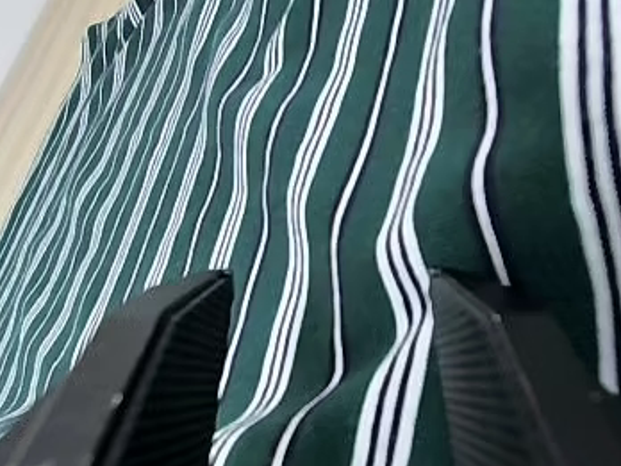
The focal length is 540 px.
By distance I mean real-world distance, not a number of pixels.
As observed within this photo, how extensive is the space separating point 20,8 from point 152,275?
0.701 metres

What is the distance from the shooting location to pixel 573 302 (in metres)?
0.076

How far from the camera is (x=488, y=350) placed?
6.7cm

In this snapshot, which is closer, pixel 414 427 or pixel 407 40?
pixel 414 427

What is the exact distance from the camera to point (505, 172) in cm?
10.5

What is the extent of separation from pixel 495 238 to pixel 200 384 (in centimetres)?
5.5

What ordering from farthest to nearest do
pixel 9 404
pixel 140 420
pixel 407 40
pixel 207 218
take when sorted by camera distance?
pixel 9 404 > pixel 207 218 > pixel 407 40 > pixel 140 420

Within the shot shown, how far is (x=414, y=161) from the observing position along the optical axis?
111 millimetres

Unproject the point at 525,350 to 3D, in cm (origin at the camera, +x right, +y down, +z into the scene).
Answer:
(2.5, 1.4, 6.2)

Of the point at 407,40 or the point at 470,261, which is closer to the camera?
the point at 470,261

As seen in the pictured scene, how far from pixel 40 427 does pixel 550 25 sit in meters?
0.119

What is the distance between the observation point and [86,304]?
0.242 meters

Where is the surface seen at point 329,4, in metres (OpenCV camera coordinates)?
(0.007, -0.086, 0.200)

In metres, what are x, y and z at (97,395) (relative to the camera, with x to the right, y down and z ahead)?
(-0.023, 0.018, 0.060)

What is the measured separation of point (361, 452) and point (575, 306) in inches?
1.67

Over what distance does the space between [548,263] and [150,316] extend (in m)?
0.061

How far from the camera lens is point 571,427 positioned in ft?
0.178

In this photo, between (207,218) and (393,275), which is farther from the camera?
(207,218)

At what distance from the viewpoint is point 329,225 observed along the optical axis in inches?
4.91

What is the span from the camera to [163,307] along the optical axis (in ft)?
0.242

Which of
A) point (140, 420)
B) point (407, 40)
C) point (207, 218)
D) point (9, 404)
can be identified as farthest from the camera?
point (9, 404)

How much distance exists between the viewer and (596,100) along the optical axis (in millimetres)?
100

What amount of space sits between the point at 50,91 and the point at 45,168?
0.543ft
